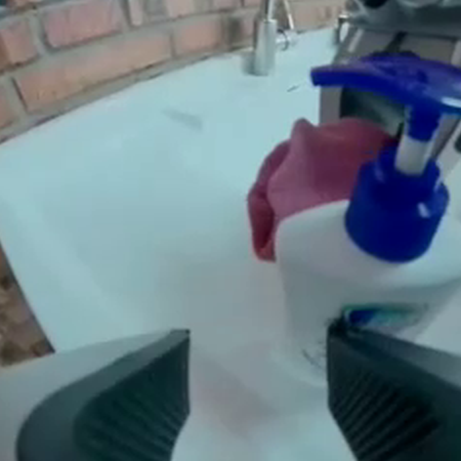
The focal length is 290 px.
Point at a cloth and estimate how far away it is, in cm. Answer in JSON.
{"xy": [307, 170], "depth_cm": 12.5}
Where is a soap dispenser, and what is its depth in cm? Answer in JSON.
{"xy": [362, 264], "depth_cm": 8.4}
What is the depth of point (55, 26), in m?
0.294
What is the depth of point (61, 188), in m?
0.299
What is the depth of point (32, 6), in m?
0.261
